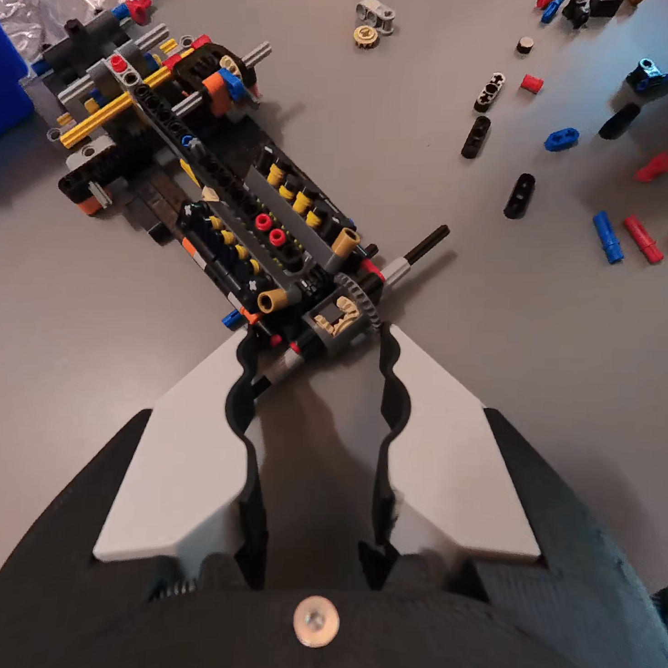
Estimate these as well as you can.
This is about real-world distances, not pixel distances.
distance between the spot at 446,540 and the spot at 38,439:
16 centimetres
camera range to the spot at 488,247:
18 centimetres
the spot at 38,439 depth value:
14 centimetres
